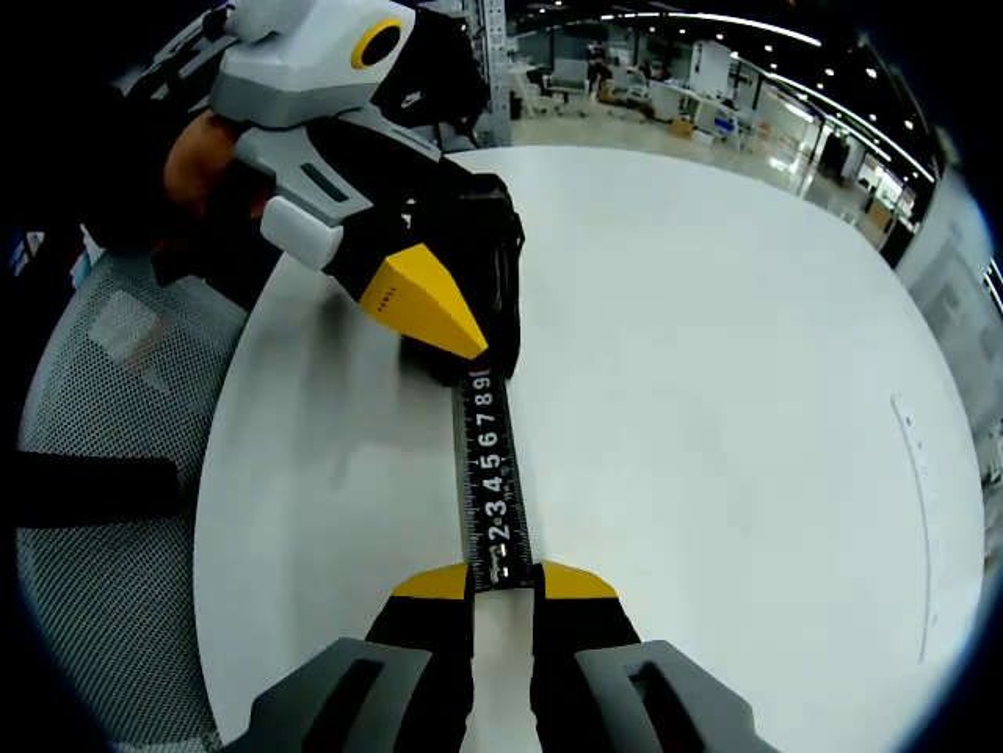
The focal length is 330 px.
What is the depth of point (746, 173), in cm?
204.8
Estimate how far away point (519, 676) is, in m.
0.103
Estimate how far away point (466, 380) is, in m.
0.157
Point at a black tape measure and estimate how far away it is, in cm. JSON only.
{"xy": [499, 556], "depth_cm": 10.9}
